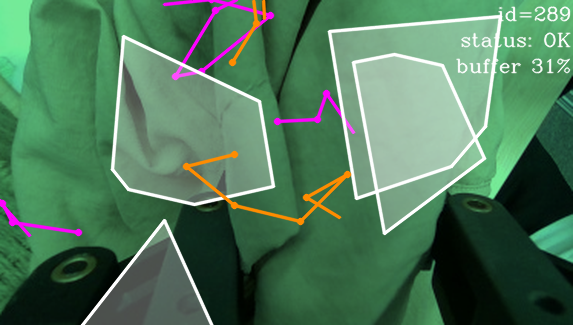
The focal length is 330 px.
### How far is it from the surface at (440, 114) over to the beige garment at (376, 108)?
Estimated: 1.4 cm.

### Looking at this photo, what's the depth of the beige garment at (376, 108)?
Its depth is about 6.2 cm.

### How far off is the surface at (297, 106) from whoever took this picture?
Looks like 6.7 cm.

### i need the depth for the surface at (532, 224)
It's roughly 35.1 cm from the lens.

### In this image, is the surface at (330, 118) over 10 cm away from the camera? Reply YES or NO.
NO

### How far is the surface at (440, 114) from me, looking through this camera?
The surface at (440, 114) sits about 6.4 cm away.

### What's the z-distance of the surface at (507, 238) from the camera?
Looks like 6.4 cm.

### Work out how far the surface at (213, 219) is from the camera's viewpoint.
That's 7.4 cm.

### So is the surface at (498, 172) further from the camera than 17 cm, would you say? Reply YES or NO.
YES

